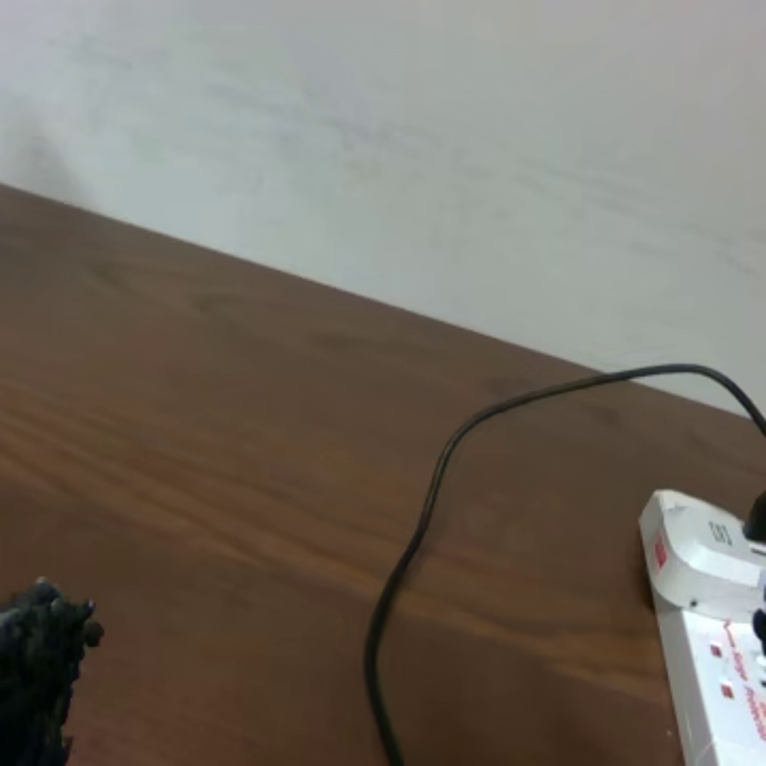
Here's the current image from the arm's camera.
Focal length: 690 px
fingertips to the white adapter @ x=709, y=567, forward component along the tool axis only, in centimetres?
18.2 centimetres
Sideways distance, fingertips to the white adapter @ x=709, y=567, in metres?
right 0.142 metres
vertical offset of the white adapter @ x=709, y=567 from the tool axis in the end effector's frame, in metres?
down 0.139 metres
